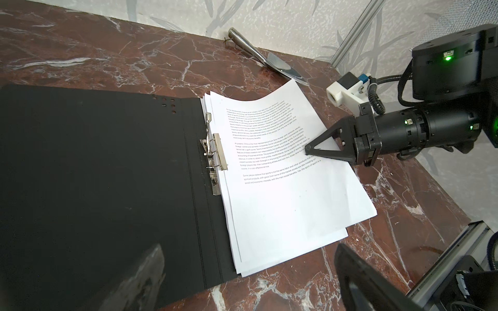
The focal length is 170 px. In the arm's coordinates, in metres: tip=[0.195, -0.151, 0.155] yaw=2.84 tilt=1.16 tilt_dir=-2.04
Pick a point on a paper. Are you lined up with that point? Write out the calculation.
Paper: pixel (298, 196)
Spot straight below the gripper: (201, 280)
Gap right in the picture ≈ 0.147 m
Gap up in the picture ≈ 0.116 m
Picture right, in the arm's axes = (cos(yaw), sin(yaw)) = (cos(2.84), sin(2.84)) = (-0.955, 0.297)
Picture up, in the arm's axes = (-sin(yaw), cos(yaw)) = (-0.297, -0.955)
Move = gap right × picture right + gap up × picture up = 0.147 × (-0.955, 0.297) + 0.116 × (-0.297, -0.955) = (-0.175, -0.067) m
Target = tip + move = (0.195, -0.151) + (-0.175, -0.067) = (0.020, -0.218) m
Length of the move = √((-0.175)² + (-0.067)²) = 0.187 m
Lined up (within 0.02 m)? 0.187 ≥ 0.02, so no
